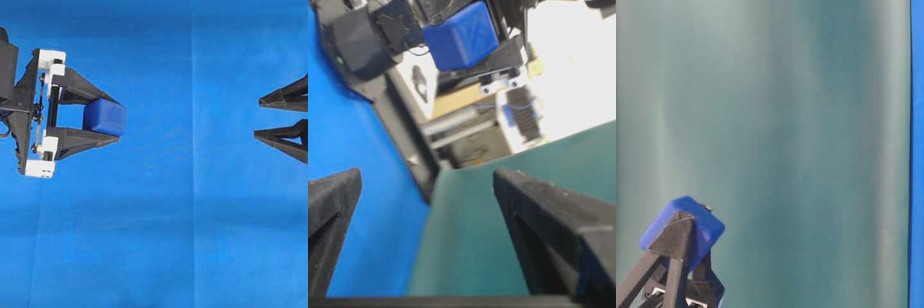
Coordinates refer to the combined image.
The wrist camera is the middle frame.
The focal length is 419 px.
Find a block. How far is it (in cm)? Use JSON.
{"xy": [460, 35], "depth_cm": 31.5}
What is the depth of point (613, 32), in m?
2.566
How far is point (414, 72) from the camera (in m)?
1.188
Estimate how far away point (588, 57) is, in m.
2.651
